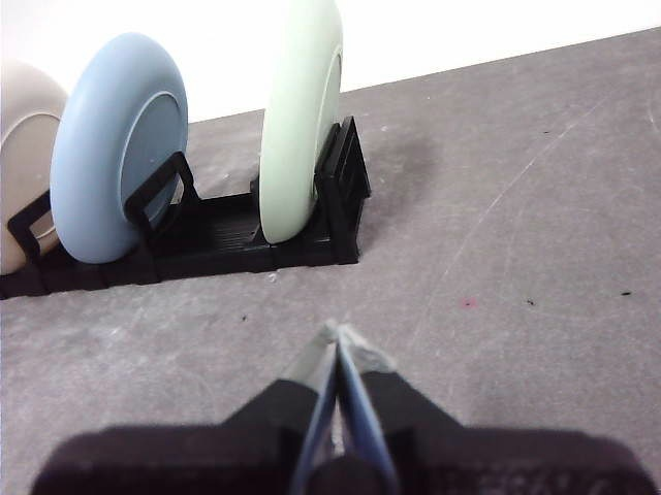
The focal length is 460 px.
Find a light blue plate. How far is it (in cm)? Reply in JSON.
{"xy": [125, 118], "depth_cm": 33.8}
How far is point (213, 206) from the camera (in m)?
0.484
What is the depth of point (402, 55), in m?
0.722
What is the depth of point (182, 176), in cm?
45.9
